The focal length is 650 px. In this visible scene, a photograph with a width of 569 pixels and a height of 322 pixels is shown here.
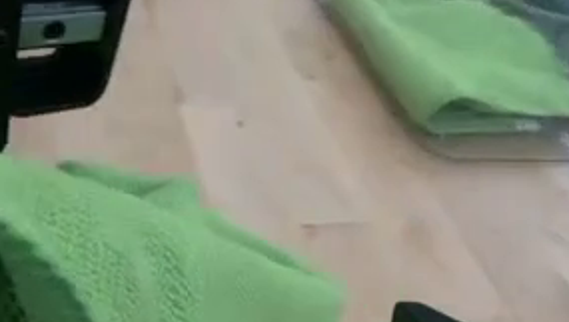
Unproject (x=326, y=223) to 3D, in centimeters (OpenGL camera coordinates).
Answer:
(2.1, -3.3, -34.9)

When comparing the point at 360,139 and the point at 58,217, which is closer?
the point at 58,217

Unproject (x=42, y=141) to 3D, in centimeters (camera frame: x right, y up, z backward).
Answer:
(-12.8, 1.1, -32.9)

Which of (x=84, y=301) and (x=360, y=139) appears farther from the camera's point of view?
(x=360, y=139)

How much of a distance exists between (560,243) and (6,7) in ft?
1.143

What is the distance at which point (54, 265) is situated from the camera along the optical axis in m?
0.069

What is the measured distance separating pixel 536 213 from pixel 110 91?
26.3 cm

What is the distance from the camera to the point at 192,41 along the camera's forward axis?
0.449 m

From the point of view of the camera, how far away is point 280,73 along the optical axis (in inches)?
17.67

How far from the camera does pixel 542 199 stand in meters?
0.423

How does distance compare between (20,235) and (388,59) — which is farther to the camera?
(388,59)

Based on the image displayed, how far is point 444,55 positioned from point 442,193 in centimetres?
11.6

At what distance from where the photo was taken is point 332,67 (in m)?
0.475

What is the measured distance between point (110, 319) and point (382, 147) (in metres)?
0.351

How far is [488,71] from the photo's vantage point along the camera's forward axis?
1.566ft

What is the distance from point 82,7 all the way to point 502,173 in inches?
13.05

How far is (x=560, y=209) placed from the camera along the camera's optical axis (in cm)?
42.1

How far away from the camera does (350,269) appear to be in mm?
328

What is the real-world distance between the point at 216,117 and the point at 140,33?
95 mm

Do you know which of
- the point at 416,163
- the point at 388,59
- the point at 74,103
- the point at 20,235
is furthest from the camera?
the point at 388,59

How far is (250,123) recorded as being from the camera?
396 millimetres

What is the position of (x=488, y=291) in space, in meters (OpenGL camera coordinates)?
(0.102, -0.067, -0.346)

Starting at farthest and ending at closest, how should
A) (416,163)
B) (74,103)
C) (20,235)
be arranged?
(416,163), (74,103), (20,235)
